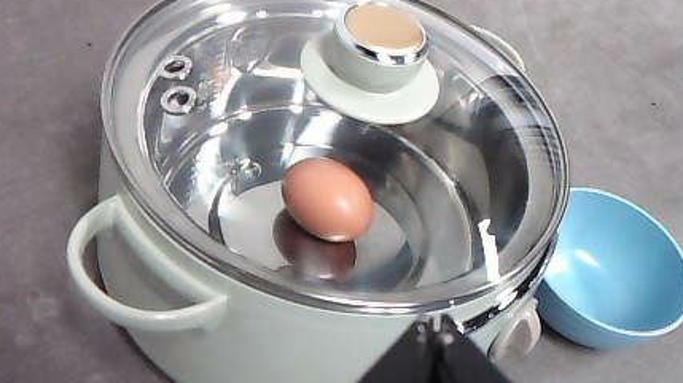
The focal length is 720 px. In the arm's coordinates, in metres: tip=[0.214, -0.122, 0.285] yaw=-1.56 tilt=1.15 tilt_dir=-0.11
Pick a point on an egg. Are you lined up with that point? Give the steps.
Egg: pixel (323, 199)
Where the gripper would land, going straight down: below the picture
Offset right in the picture ≈ -0.014 m
Offset up in the picture ≈ 0.214 m
Picture right, in the arm's axes = (cos(yaw), sin(yaw)) = (cos(-1.56), sin(-1.56)) = (0.011, -1.000)
Picture up, in the arm's axes = (-sin(yaw), cos(yaw)) = (1.000, 0.011)
Move = offset right × picture right + offset up × picture up = -0.014 × (0.011, -1.000) + 0.214 × (1.000, 0.011) = (0.214, 0.016) m
Target = tip + move = (0.214, -0.122) + (0.214, 0.016) = (0.428, -0.106) m
Distance to move = √(0.214² + 0.016²) = 0.215 m
Lined up (within 0.02 m)? 0.215 ≥ 0.02, so no
